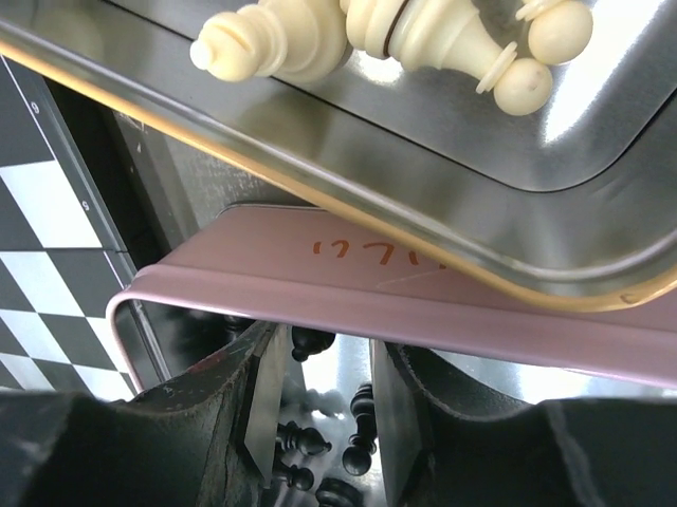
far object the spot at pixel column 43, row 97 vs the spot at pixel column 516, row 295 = The spot at pixel column 43, row 97.
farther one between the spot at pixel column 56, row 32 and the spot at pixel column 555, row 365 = The spot at pixel column 56, row 32.
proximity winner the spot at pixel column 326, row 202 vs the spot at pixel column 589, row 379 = The spot at pixel column 326, row 202.
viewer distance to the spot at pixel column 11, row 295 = 21 centimeters.
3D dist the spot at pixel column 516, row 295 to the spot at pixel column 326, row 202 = 4 centimeters.
